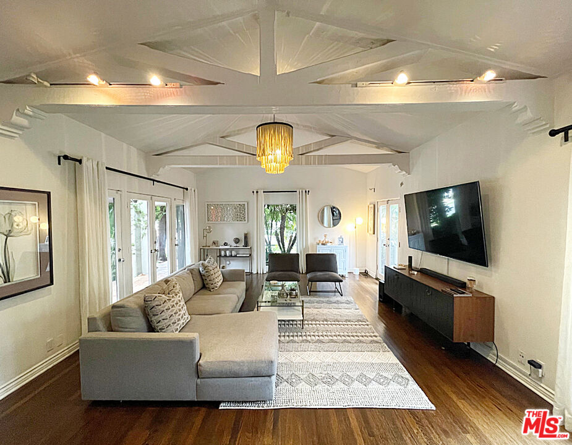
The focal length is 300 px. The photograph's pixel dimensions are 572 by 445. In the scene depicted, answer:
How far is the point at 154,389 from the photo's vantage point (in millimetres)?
2412

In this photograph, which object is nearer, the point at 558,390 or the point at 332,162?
the point at 558,390

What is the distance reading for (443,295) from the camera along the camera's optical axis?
3268 millimetres

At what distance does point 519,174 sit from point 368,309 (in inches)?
116

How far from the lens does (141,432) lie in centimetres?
216

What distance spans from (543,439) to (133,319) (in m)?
3.21

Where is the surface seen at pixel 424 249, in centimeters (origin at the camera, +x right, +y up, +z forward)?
(198, -38, 429)

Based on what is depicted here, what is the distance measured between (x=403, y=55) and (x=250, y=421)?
9.95 feet

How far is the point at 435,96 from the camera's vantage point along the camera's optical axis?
2510 mm

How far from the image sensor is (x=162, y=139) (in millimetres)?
4840

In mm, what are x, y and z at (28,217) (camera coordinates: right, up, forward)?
(-2437, 44, 2840)

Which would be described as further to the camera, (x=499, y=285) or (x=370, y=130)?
(x=370, y=130)

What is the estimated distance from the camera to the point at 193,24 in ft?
7.22

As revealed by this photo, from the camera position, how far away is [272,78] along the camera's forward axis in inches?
94.7

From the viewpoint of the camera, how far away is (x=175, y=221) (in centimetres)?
683

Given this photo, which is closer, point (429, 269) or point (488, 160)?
point (488, 160)

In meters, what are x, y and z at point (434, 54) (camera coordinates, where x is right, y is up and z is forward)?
(1.16, 1.31, 2.35)

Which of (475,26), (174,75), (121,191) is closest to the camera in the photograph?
(475,26)

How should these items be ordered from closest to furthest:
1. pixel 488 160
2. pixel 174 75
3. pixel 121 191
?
pixel 174 75, pixel 488 160, pixel 121 191

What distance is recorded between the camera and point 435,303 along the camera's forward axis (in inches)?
136

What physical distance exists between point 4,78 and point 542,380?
5.10m

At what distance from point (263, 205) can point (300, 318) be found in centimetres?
451

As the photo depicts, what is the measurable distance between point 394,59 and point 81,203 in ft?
11.7
